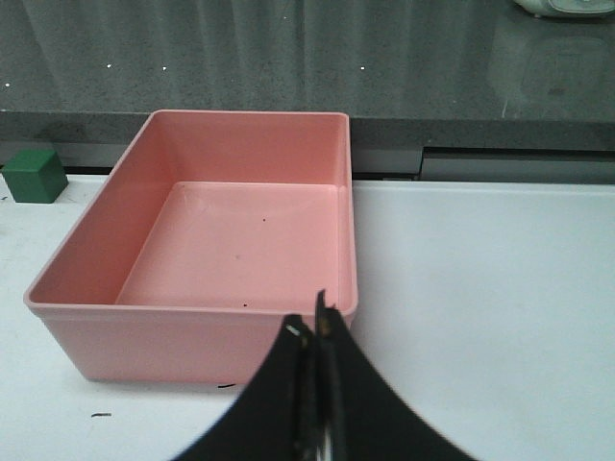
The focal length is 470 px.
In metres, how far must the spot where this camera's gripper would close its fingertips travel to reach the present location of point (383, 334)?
0.339

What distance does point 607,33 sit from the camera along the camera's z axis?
849 mm

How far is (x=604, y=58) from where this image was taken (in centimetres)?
74.7

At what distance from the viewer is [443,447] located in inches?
2.50

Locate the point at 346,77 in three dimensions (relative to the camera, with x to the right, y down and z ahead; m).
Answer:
(0.061, -0.207, 0.692)

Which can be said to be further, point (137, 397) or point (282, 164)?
point (282, 164)

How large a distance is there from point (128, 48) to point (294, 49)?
27.4cm

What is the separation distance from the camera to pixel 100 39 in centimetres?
82.3

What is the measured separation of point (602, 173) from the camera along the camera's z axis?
62.9 centimetres

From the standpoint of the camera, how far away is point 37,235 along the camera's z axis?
1.822 ft

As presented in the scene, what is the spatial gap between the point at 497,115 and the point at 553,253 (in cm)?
18.0

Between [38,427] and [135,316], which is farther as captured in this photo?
[38,427]

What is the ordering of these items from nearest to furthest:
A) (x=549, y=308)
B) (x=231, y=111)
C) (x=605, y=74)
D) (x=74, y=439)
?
(x=74, y=439) < (x=549, y=308) < (x=231, y=111) < (x=605, y=74)

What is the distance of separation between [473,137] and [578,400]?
0.328 meters

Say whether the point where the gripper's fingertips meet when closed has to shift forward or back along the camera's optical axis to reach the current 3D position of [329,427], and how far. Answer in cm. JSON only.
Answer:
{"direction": "back", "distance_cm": 3.4}

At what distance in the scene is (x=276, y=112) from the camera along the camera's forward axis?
22.47 inches

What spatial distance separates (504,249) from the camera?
53.1 cm

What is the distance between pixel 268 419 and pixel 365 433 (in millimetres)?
15

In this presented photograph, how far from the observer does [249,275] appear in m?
0.495

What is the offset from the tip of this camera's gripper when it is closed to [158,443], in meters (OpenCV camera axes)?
(-0.114, 0.137, 0.245)

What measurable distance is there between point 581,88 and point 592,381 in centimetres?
42.6

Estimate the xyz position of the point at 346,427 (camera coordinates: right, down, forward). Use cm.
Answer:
(0.6, 3.0, 6.9)

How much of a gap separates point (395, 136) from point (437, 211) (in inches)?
4.28

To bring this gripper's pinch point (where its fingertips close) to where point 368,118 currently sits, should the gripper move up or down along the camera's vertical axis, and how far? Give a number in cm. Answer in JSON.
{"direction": "up", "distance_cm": 15.7}

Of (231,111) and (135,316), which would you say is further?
(231,111)

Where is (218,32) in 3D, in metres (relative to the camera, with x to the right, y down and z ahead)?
(-0.155, -0.338, 0.859)

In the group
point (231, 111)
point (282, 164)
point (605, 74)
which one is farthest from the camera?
point (605, 74)
